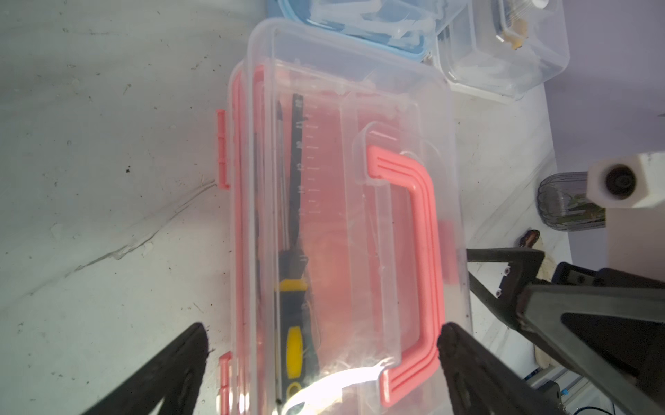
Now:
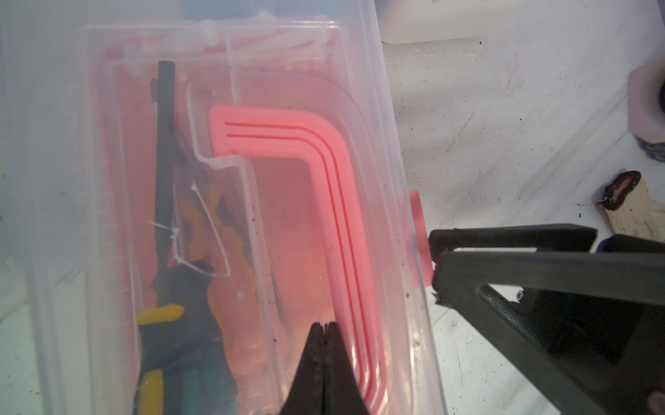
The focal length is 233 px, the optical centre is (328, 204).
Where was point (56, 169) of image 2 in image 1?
[127, 148]
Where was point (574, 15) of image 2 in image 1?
[509, 119]
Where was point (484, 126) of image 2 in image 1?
[457, 182]
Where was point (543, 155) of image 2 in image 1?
[489, 209]
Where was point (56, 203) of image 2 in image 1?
[120, 180]
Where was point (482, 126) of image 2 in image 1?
[456, 181]
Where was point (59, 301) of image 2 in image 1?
[105, 277]
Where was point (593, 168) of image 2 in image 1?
[515, 223]
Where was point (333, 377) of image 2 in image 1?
on the gripper
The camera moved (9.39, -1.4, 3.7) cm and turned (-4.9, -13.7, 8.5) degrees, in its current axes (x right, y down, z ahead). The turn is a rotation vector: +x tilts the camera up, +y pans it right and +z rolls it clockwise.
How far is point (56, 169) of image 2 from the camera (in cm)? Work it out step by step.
Same point in image 1: (127, 148)
Lens distortion: small
Without the rotation = (127, 148) rotated by (4.9, 13.7, -8.5) degrees = (200, 160)
Disparity in x = 200 - 56 = 144 px
Pixels from centre = 200 - 328 = -128 px
Depth = (focal length × move right - pixels from centre × move ahead) / disparity = (233 × 9.39 - (-128) × 3.7) / 144 = (2187.87 - (-473.6)) / 144 = 2661.47 / 144 = 18.5 cm
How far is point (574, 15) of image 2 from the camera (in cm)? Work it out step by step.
Same point in image 1: (509, 119)
Lens distortion: small, but non-square pixels can throw off triangulation
Depth by eye ≈ 29.4 cm
